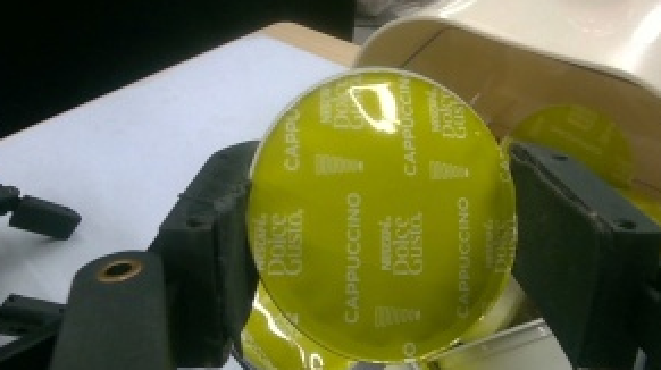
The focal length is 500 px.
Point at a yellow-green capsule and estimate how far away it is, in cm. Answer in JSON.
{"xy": [382, 212], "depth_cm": 8.7}
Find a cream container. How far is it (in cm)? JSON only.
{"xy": [587, 41], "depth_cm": 13.9}
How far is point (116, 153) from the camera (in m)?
0.438
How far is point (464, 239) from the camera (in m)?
0.088
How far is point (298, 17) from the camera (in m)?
1.458
